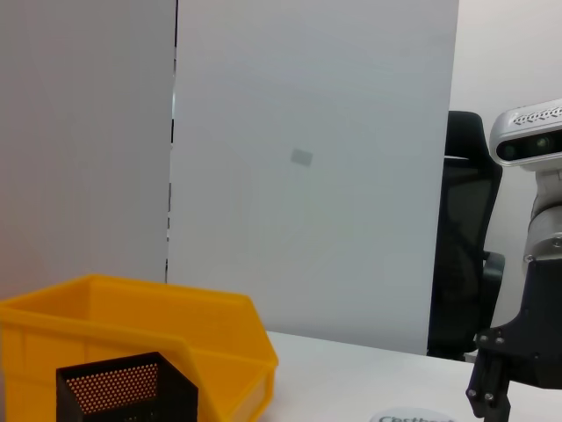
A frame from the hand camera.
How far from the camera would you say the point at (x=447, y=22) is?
~28.8 in

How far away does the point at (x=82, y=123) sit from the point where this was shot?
~23.9 in

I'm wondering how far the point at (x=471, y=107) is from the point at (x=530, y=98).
~9.4 in

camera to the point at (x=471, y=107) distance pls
~92.3 in

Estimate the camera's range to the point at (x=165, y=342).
~15.6 in

